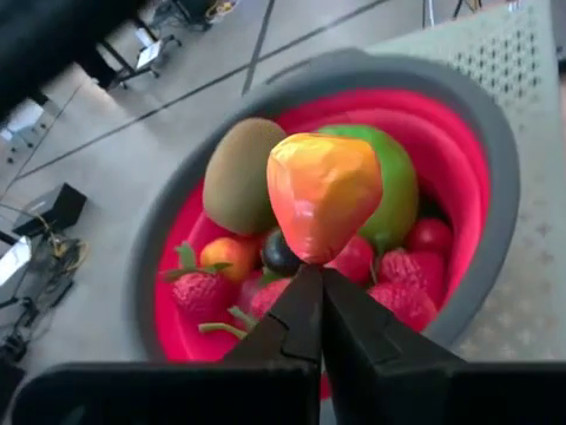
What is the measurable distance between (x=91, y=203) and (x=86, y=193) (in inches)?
7.53

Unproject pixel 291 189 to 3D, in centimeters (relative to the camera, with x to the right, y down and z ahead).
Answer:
(0.2, -0.6, 10.4)

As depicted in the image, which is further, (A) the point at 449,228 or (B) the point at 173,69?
(B) the point at 173,69

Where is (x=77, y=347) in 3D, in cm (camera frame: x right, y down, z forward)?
(-106.4, 69.8, 195.6)

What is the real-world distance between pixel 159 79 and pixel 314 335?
12.825ft

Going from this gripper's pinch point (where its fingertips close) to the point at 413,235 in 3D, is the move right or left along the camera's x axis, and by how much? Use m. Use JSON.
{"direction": "right", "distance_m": 0.053}

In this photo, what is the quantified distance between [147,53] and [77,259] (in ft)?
7.134

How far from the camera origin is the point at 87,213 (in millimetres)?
2778

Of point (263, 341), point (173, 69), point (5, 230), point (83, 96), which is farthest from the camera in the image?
point (83, 96)

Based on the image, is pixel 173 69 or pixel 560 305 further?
pixel 173 69

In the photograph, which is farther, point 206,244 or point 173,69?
point 173,69

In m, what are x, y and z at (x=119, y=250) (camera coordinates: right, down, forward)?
(-0.972, 0.228, 2.269)

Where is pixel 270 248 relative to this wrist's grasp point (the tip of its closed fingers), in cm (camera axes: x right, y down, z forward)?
(-1.6, -0.4, 6.5)

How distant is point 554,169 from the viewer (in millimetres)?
204

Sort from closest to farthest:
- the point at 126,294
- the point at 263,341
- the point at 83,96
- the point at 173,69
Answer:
the point at 263,341 < the point at 126,294 < the point at 173,69 < the point at 83,96

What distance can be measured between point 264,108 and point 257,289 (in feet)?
0.393

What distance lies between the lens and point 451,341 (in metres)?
0.110

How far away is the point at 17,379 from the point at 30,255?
91.2 centimetres

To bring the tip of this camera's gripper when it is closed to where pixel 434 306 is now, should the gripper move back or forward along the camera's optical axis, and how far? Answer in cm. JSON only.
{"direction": "forward", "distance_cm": 3.2}

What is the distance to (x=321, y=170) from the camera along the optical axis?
101 mm

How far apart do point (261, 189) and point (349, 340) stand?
0.150m

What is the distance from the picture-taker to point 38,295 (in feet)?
7.838

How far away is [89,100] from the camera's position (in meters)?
4.388

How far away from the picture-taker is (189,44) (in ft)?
12.155

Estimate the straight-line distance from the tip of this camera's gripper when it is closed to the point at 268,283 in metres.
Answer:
0.069

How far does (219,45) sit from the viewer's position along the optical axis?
3292mm

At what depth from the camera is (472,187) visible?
6.52 inches
